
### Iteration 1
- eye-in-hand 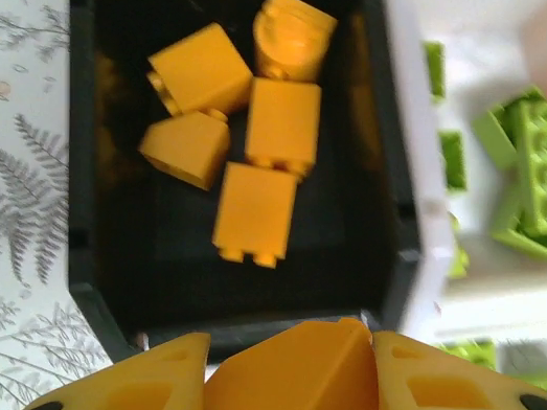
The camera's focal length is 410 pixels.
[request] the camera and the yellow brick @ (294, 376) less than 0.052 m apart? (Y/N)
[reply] N
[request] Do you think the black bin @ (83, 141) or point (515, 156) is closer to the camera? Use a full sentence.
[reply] Of the black bin @ (83, 141) and point (515, 156), the camera is closer to the black bin @ (83, 141).
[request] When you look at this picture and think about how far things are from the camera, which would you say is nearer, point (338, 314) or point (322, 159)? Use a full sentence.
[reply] Comparing how far point (338, 314) and point (322, 159) are from the camera, the nearer is point (338, 314).
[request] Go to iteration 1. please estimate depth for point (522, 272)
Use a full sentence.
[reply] Point (522, 272) appears at a camera distance of 0.206 m.

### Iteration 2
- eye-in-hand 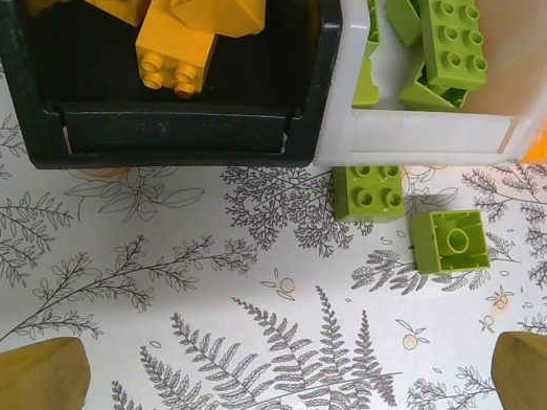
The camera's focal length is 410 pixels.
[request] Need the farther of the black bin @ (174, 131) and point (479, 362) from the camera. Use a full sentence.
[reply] Given the black bin @ (174, 131) and point (479, 362), the farther one from the lens is point (479, 362).
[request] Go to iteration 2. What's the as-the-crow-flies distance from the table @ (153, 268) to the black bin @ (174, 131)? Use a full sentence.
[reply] Taking depth into account, the table @ (153, 268) and the black bin @ (174, 131) are 0.067 m apart.
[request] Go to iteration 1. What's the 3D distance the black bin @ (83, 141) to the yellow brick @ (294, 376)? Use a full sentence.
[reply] From the black bin @ (83, 141) to the yellow brick @ (294, 376) it is 0.109 m.
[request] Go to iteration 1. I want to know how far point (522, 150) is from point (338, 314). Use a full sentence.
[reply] In the real scene, point (522, 150) and point (338, 314) are separated by 0.123 m, point to point.
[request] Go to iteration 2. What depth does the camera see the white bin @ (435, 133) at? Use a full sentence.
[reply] The camera sees the white bin @ (435, 133) at a depth of 0.200 m.
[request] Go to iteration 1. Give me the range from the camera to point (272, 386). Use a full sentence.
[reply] From the lens, point (272, 386) is about 0.081 m away.
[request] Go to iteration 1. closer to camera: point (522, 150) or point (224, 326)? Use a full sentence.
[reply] Looking at point (522, 150) and point (224, 326), the camera sits closer to point (224, 326).
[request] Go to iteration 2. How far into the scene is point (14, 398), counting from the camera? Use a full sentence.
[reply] Point (14, 398) is at a depth of 0.072 m.
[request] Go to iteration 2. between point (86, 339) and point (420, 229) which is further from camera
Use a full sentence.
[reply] From the camera's viewpoint, the farther of point (86, 339) and point (420, 229) is point (420, 229).
